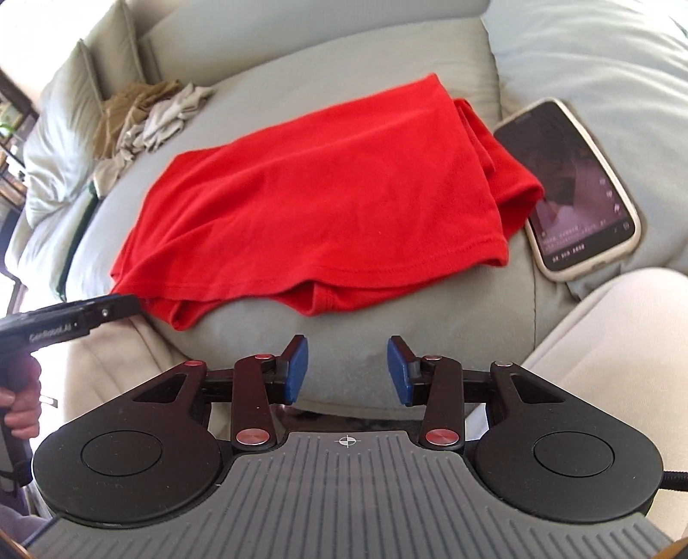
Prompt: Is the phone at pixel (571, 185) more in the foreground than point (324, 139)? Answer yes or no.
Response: yes

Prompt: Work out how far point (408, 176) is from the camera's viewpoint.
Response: 9.3 inches

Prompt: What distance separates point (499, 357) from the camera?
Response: 7.2 inches

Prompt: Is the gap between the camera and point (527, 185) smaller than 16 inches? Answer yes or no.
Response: yes

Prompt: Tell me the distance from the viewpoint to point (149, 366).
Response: 10.8 inches

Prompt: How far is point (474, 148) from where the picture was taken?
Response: 8.9 inches

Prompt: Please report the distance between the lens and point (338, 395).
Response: 8.2 inches

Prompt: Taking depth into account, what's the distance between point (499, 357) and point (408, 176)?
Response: 5.7 inches

